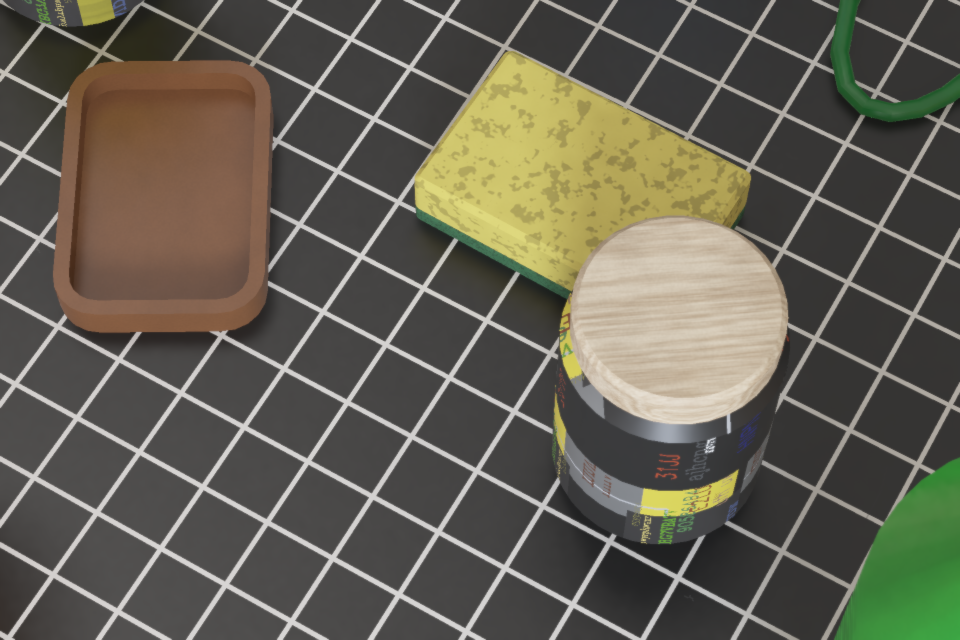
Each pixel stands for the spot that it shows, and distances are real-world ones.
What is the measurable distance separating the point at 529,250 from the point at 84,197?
154 mm

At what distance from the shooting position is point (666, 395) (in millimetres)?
661

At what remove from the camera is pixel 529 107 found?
795mm

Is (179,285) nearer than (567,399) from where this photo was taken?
No

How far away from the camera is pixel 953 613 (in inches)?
18.35

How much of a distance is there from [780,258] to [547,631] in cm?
15.5

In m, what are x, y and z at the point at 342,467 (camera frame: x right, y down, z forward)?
(-0.044, 0.047, 0.762)

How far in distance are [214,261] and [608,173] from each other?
0.135 m

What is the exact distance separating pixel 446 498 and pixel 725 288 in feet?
0.434

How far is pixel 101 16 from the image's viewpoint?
831 mm

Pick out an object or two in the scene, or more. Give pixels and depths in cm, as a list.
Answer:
- jar [668,378]: 66.3 cm
- sponge [562,174]: 78.3 cm

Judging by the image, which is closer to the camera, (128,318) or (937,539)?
(937,539)

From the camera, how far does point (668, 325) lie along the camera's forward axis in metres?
0.671

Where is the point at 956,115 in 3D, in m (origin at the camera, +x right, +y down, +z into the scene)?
(0.166, -0.071, 0.824)

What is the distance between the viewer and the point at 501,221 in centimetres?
77.5

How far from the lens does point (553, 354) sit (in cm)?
78.1

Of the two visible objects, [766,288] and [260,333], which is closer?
[766,288]

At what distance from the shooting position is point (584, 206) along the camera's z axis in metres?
0.778
